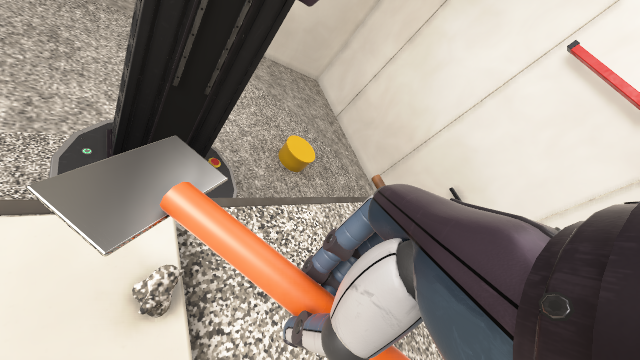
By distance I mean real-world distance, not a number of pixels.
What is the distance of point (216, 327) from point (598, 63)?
73.85 inches

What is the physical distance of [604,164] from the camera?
4.140 ft

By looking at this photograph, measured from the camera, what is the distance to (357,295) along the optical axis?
0.076m

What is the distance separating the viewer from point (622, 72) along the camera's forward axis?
4.044ft

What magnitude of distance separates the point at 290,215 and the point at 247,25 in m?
0.477

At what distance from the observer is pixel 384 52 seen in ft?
7.230

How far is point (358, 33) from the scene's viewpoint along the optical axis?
242.0cm

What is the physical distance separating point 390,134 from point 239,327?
6.815 ft

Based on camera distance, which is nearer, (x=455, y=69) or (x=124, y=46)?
(x=124, y=46)

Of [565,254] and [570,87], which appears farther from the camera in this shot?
[570,87]

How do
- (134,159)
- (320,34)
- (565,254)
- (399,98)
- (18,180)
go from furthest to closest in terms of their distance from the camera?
(320,34)
(399,98)
(18,180)
(134,159)
(565,254)

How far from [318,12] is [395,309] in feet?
8.406

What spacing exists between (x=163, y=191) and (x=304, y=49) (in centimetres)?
260.4

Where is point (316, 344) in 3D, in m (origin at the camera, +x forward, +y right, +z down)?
(0.093, -0.001, 0.062)

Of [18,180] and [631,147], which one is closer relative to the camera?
[18,180]

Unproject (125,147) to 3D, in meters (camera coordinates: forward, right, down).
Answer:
(0.745, -0.585, -0.098)

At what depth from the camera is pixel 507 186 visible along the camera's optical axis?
1.540 m

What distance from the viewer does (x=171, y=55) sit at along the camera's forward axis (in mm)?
573

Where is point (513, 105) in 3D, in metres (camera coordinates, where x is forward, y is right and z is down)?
(1.535, 1.199, -0.462)

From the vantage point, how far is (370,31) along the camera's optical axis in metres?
2.320

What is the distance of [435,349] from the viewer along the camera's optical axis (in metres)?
0.397

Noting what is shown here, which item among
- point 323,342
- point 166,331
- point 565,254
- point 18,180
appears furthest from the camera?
point 18,180

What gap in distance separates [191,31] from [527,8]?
1958 millimetres
